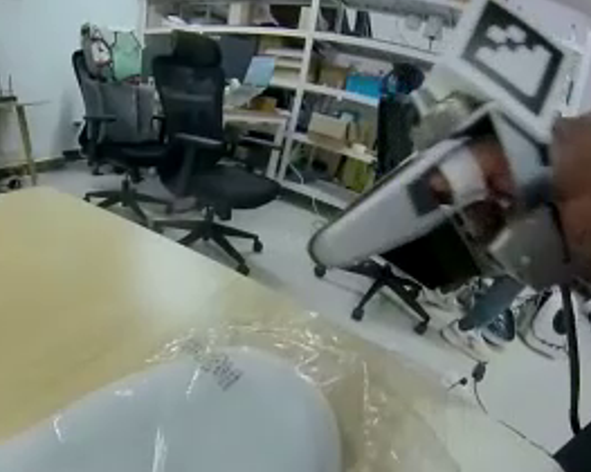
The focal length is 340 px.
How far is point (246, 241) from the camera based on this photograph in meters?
2.227

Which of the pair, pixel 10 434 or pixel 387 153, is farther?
pixel 387 153

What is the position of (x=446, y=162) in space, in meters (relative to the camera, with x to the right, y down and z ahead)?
(0.080, -0.040, 0.195)

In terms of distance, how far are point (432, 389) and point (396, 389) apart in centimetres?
3.2

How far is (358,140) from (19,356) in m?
3.185

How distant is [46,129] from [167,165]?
1.952m

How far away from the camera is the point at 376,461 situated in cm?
16.1

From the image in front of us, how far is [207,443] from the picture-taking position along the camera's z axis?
111 mm

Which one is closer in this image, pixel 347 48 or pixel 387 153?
pixel 387 153

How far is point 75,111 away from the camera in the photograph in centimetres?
285.6

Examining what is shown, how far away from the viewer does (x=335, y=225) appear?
204 mm

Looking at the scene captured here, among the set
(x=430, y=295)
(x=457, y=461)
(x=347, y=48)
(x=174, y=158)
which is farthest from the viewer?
(x=347, y=48)

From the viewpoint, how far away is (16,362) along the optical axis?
0.129 m

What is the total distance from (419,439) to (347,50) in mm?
3495

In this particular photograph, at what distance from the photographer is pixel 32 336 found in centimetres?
15.0

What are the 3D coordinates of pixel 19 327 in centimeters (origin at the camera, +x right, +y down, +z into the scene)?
(-16.3, 4.9, 15.3)

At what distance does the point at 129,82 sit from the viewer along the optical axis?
1989 millimetres

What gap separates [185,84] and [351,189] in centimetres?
231.8

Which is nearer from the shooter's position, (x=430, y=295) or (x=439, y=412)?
(x=439, y=412)

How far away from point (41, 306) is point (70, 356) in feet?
0.179

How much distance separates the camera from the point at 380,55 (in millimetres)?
3018

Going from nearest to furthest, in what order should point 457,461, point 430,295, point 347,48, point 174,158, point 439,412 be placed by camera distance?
point 457,461
point 439,412
point 174,158
point 430,295
point 347,48

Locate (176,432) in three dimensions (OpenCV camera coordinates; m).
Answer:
(-0.041, 0.074, 0.109)
